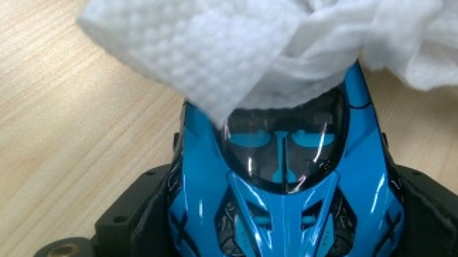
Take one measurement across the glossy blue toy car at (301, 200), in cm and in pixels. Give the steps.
True span ≈ 6.0 cm
Edges: (170, 231), (397, 179)
Span in pixels = sqrt((397 - 170)^2 + (231 - 179)^2) = 233 px
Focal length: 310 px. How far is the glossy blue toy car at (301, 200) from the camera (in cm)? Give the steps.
Distance = focal length * true span / span in pixels = 310 * 6.0 / 233 = 8.0 cm
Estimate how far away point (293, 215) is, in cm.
8.4
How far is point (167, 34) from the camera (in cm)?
7.4
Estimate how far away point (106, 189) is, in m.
0.112
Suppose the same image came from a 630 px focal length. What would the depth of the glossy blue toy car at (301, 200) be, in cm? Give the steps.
Distance = focal length * true span / span in pixels = 630 * 6.0 / 233 = 16.2 cm
